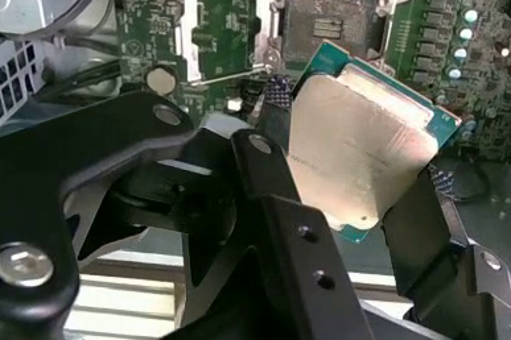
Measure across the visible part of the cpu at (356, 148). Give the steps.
True size ≈ 4.0 cm
Edges: (290, 107), (411, 182)
Apparent size = sqrt((411 - 290)^2 + (182 - 107)^2) = 142 px
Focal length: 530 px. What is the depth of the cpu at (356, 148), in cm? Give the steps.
Depth = focal length * true size / apparent size = 530 * 4.0 / 142 = 14.9 cm
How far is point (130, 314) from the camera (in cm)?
55.6
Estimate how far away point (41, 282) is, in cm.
6.2
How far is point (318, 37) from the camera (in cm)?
35.5
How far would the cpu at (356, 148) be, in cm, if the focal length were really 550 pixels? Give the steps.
Depth = focal length * true size / apparent size = 550 * 4.0 / 142 = 15.5 cm
